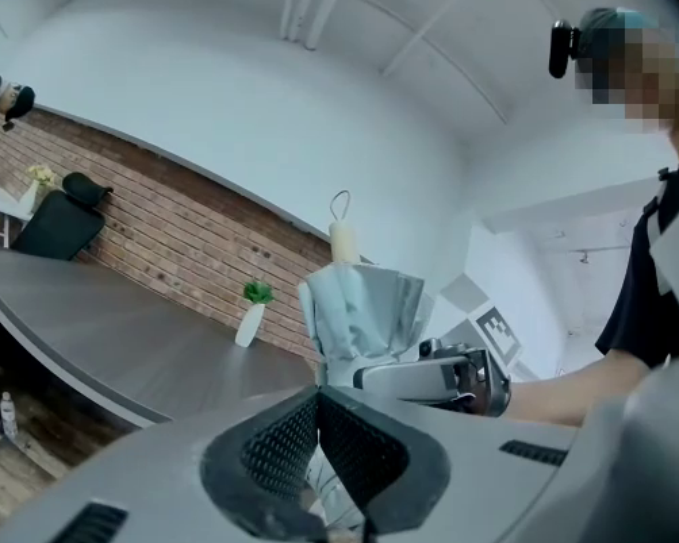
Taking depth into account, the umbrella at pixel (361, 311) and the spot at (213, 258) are 1.07 m apart.
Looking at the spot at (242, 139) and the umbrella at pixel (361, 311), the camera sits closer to the umbrella at pixel (361, 311).
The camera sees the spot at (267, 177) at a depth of 1.00 m.
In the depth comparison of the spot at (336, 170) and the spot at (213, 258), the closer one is the spot at (213, 258).
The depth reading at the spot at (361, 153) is 1.26 m.
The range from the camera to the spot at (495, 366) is 0.14 m.
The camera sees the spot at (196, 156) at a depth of 0.85 m.
